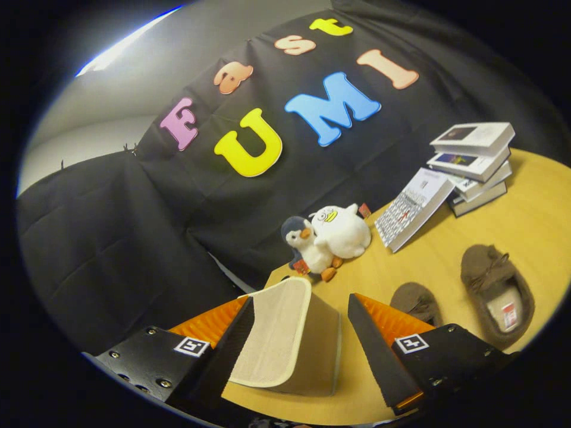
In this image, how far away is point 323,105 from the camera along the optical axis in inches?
28.11

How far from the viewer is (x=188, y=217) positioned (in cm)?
104.3

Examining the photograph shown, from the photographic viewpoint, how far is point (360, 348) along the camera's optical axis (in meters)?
0.251

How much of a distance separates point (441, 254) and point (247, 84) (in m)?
1.088

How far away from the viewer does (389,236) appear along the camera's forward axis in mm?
453

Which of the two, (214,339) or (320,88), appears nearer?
(214,339)

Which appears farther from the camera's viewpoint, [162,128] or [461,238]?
[162,128]

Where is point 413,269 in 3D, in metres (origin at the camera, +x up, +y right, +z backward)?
(-0.136, 0.273, -0.340)

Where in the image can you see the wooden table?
(533, 220)

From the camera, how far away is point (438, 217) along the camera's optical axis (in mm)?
405

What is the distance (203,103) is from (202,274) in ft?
3.513

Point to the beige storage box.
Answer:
(295, 339)

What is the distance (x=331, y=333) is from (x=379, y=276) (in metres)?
0.197

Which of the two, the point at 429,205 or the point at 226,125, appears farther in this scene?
the point at 226,125

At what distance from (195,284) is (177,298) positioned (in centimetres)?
14.6

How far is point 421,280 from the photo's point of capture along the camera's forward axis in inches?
11.64

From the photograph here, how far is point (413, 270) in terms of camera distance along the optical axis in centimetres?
33.6

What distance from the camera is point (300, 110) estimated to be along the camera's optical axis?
74.8 centimetres

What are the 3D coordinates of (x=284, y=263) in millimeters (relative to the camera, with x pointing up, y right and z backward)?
(-300, -7, -1012)
